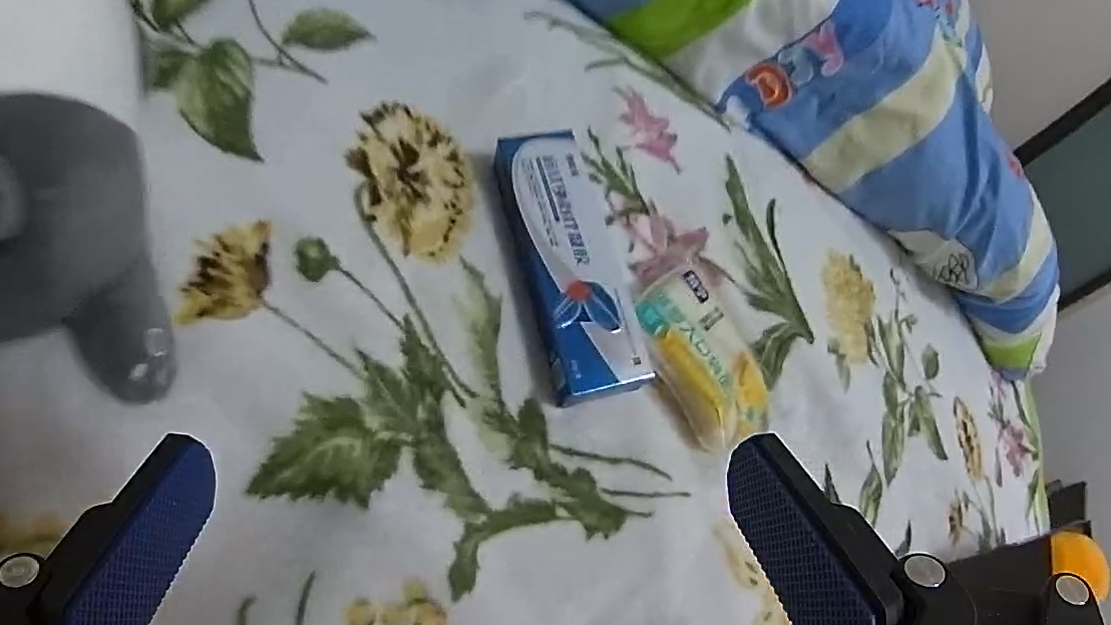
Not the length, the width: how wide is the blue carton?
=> Approx. 0.046 m
